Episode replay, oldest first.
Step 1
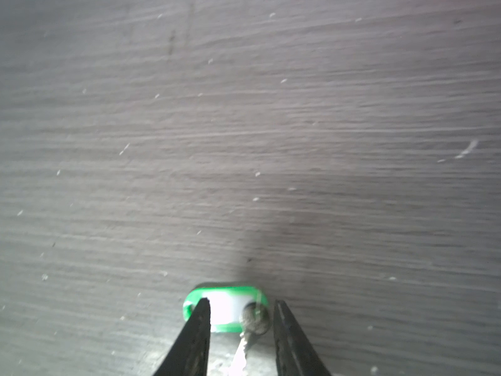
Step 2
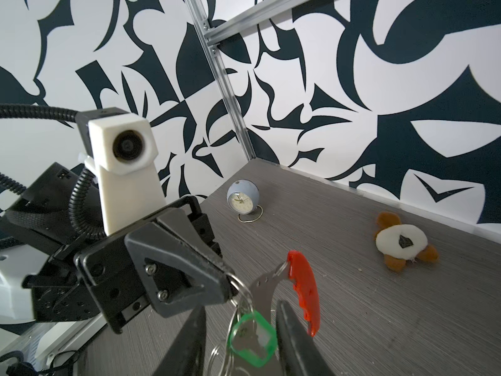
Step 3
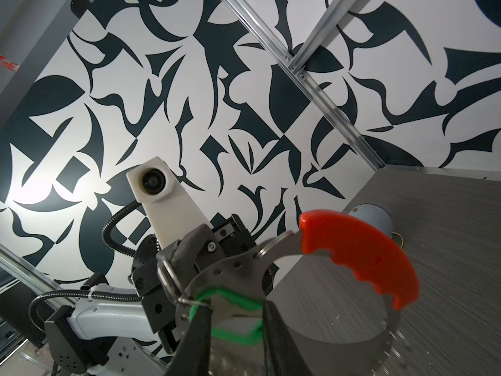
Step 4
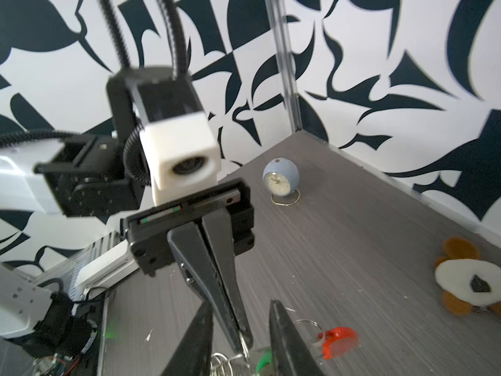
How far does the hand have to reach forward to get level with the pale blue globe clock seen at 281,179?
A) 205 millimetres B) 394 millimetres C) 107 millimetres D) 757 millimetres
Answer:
B
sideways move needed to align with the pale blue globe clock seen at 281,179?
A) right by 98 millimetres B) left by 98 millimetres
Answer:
A
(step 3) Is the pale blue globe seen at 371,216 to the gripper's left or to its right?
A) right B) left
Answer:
A
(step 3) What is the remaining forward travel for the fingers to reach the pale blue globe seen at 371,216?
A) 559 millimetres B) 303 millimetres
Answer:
B
